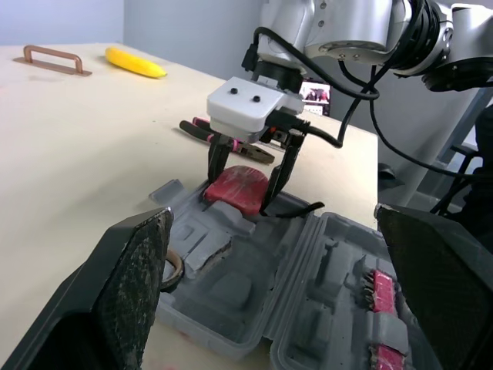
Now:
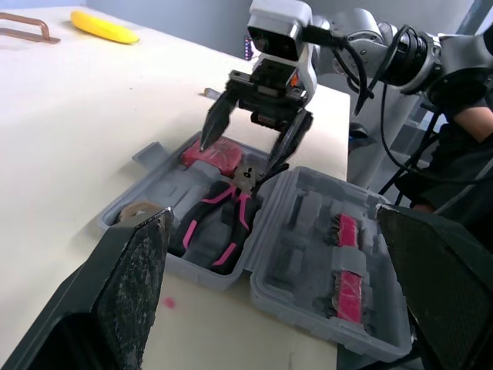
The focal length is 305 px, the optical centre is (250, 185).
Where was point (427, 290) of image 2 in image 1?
on the gripper
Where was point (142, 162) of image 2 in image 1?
[158, 200]
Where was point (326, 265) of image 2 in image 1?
[359, 334]
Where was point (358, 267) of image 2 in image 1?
[398, 341]
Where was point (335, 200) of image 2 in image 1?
[368, 252]
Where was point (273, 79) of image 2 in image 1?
moved
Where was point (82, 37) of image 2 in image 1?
[112, 71]
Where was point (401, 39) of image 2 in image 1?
moved
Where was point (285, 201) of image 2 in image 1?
[311, 252]
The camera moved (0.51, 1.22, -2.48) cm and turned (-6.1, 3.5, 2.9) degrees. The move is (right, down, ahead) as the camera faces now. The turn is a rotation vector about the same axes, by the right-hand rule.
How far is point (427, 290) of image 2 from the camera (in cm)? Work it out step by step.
In image 1: it moves with the camera, so can't triangulate
Depth ≈ 7.5 cm
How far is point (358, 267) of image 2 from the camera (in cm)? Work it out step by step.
In image 1: (398, 341)
Lens distortion: small
Without the rotation = (398, 341) rotated by (6.1, -3.5, -2.9) degrees = (376, 292)
Parallax in y = 292 - 267 = 25 px
Pixels from centre = 292 - 185 = 107 px
Depth = (focal length × move down - pixels from centre × move ahead) / parallax = (305 × 1.22 - 107 × (-2.48)) / 25 = (372.1 - (-265.36)) / 25 = 637.46 / 25 = 25.5 cm
